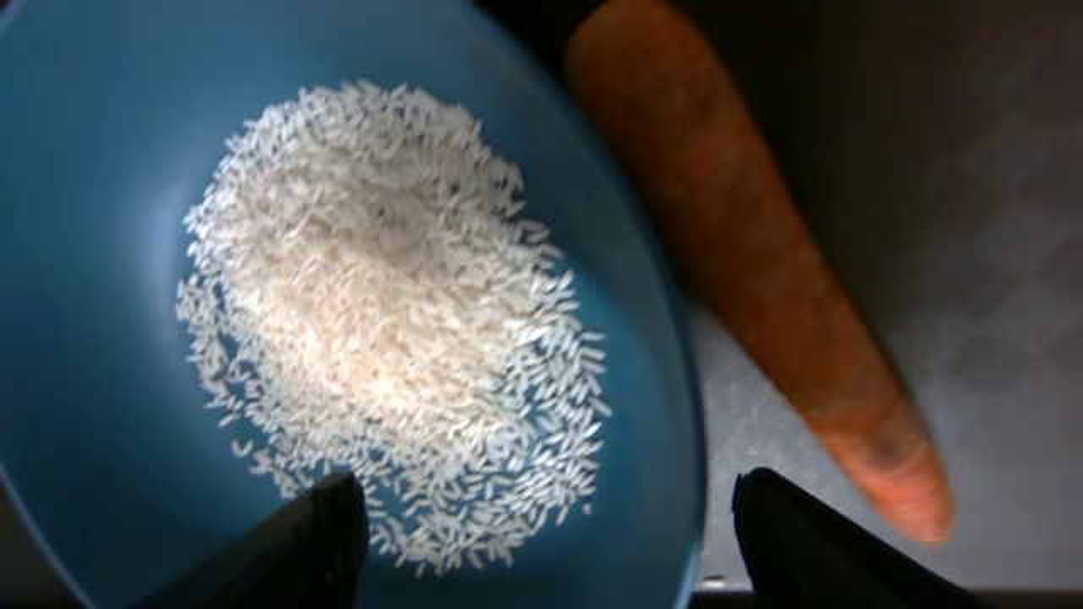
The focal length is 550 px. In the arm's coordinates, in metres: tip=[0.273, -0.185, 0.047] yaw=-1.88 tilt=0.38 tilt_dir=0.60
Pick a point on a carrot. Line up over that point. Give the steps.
Carrot: at (655, 92)
Going straight down, the gripper lands at: (599, 396)
Error right in the picture ~ 0.014 m
Error up in the picture ~ 0.069 m
Picture right, in the arm's axes = (cos(yaw), sin(yaw)) = (cos(-1.88), sin(-1.88)) = (-0.304, -0.953)
Picture up, in the arm's axes = (-sin(yaw), cos(yaw)) = (0.953, -0.304)
Move = error right * picture right + error up * picture up = 0.014 * (-0.304, -0.953) + 0.069 * (0.953, -0.304) = (0.062, -0.034) m
New position = tip + move = (0.273, -0.185) + (0.062, -0.034) = (0.335, -0.219) m
Distance to move = sqrt(0.062**2 + (-0.034)**2) = 0.071 m
Already lined up (within 0.02 m)? 0.071 >= 0.02, so no
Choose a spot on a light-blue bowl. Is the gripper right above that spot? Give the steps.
Light-blue bowl: at (137, 76)
Going straight down, the gripper lands at: (599, 396)
Error right in the picture ~ -0.113 m
Error up in the picture ~ 0.077 m
Picture right, in the arm's axes = (cos(yaw), sin(yaw)) = (cos(-1.88), sin(-1.88)) = (-0.304, -0.953)
Picture up, in the arm's axes = (-sin(yaw), cos(yaw)) = (0.953, -0.304)
Move = error right * picture right + error up * picture up = -0.113 * (-0.304, -0.953) + 0.077 * (0.953, -0.304) = (0.108, 0.084) m
New position = tip + move = (0.273, -0.185) + (0.108, 0.084) = (0.381, -0.101) m
Distance to move = sqrt(0.108**2 + 0.084**2) = 0.137 m
Lined up (within 0.02 m)? 0.137 >= 0.02, so no
